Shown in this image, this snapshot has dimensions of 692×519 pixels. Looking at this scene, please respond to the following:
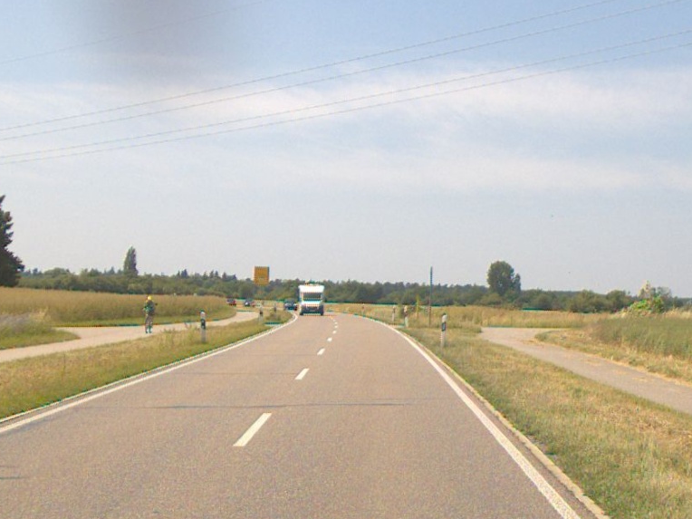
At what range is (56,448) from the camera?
14673mm

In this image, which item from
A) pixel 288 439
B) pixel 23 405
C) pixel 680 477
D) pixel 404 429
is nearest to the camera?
pixel 680 477

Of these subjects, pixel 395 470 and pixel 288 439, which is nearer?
pixel 395 470

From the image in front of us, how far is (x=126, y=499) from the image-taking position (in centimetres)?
1101

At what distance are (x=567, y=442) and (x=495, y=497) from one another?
3.80m

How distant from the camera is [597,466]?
41.7 feet

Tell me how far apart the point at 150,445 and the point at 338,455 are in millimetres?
2100

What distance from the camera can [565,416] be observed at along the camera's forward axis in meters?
17.7

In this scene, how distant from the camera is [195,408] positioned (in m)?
19.8

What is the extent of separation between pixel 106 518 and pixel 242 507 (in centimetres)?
103

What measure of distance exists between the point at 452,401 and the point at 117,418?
5.08 metres

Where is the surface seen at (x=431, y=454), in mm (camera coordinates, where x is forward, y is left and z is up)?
(14116, -833, -1799)

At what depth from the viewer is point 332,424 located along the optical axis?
17261 millimetres

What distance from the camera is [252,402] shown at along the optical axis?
20.8m

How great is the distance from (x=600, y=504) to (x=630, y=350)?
34.2 m

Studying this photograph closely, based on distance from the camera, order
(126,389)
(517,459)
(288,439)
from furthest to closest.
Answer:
(126,389) → (288,439) → (517,459)

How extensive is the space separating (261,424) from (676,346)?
27.9 meters

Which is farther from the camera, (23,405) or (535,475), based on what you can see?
(23,405)

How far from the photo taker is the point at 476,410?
766 inches

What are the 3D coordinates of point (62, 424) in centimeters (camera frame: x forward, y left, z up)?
(1756, 336, -187)

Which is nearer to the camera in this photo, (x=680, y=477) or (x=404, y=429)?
(x=680, y=477)

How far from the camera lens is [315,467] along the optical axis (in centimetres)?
1301

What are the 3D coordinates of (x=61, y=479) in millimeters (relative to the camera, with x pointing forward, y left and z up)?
(12231, 2361, -1740)
